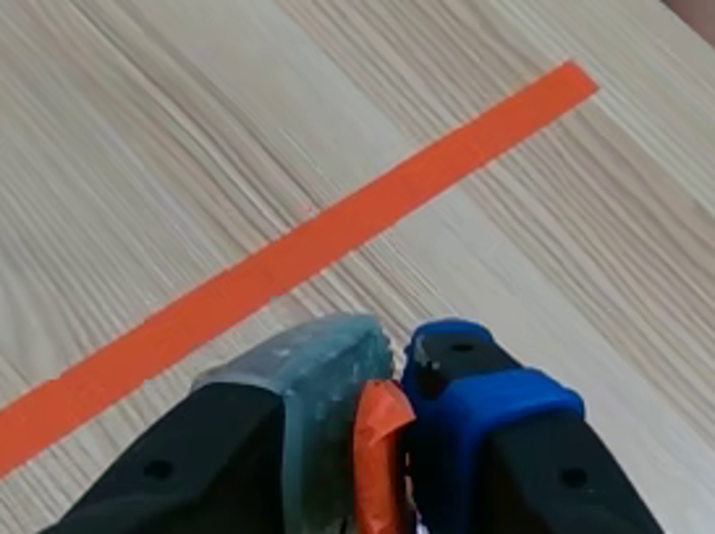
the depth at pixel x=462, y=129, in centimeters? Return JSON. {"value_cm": 43}
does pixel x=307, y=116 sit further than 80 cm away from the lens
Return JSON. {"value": false}
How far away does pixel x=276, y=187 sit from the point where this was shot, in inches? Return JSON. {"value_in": 16}
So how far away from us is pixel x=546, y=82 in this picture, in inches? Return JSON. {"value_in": 18}
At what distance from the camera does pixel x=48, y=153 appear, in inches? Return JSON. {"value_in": 16}
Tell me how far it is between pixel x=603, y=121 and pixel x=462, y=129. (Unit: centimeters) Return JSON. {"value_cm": 6}
